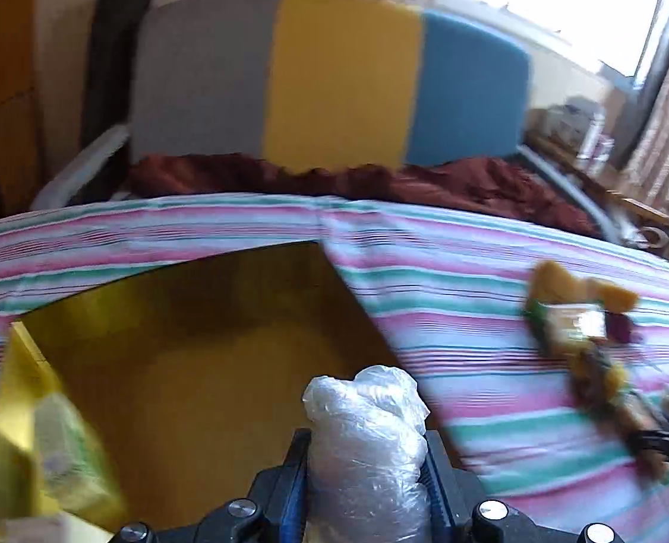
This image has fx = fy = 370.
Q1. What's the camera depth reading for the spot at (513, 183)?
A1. approximately 70.4 cm

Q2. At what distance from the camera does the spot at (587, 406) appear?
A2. approximately 26.2 cm

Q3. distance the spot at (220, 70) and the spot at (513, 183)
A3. approximately 75.4 cm

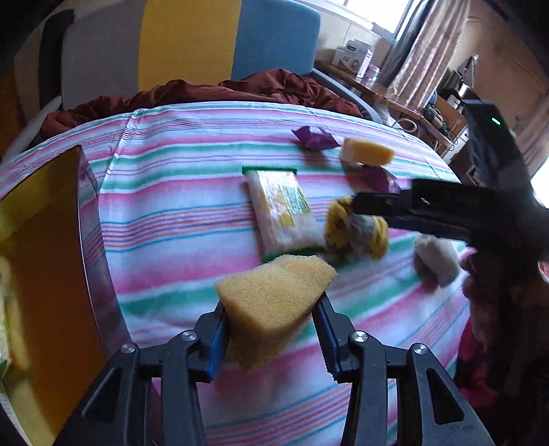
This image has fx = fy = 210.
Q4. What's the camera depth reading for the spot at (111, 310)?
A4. approximately 12.1 cm

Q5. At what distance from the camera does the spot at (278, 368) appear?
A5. approximately 12.9 cm

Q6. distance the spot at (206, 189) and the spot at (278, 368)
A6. approximately 17.4 cm

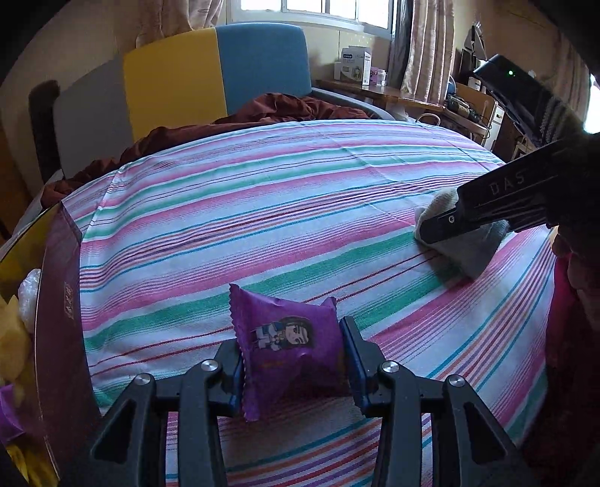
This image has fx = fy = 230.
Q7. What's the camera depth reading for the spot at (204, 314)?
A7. approximately 12.9 cm

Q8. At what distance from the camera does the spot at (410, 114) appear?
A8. approximately 90.3 cm

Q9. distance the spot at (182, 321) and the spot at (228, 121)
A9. approximately 52.7 cm

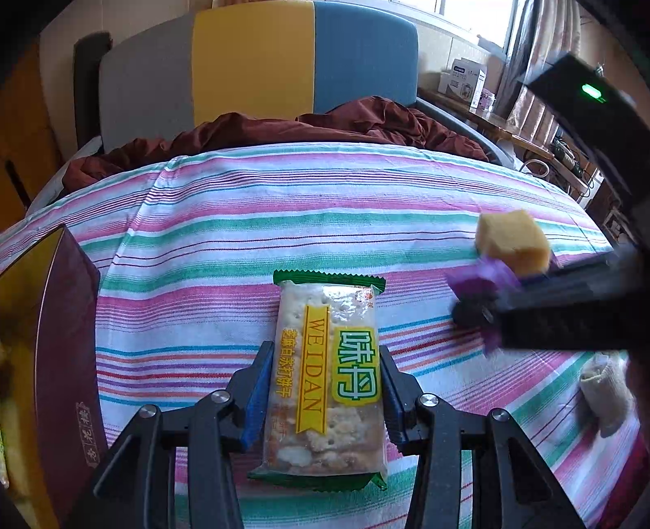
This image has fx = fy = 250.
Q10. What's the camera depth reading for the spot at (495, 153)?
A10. approximately 48.6 cm

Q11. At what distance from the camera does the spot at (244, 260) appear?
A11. approximately 15.9 cm

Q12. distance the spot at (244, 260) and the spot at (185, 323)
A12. approximately 5.7 cm

